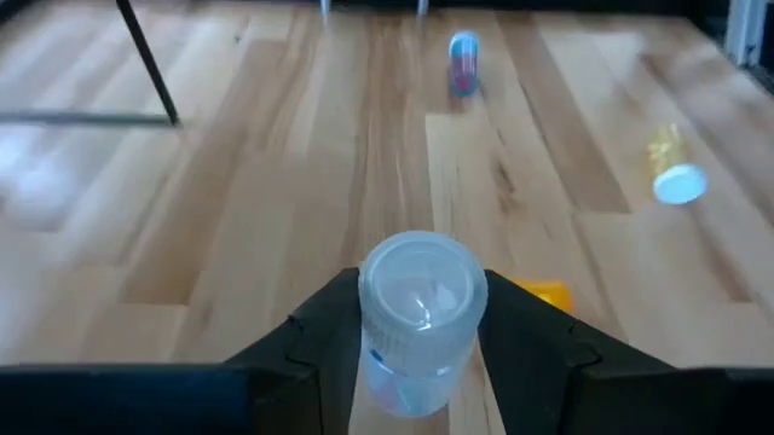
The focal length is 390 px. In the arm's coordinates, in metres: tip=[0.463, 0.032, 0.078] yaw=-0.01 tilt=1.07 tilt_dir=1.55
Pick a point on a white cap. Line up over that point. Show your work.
White cap: pixel (681, 183)
Where the gripper would land: (425, 288)
Error right in the picture ~ 0.182 m
Error up in the picture ~ 0.129 m
Picture right, in the arm's axes = (cos(yaw), sin(yaw)) = (cos(-0.01), sin(-0.01)) = (1.000, -0.010)
Picture up, in the arm's axes = (-sin(yaw), cos(yaw)) = (0.010, 1.000)
Move = error right * picture right + error up * picture up = 0.182 * (1.000, -0.010) + 0.129 * (0.010, 1.000) = (0.183, 0.127) m
New position = tip + move = (0.463, 0.032) + (0.183, 0.127) = (0.646, 0.159) m
Length of the move = sqrt(0.183**2 + 0.127**2) = 0.223 m
Lined up to begin with (within 0.02 m)? 0.223 >= 0.02, so no
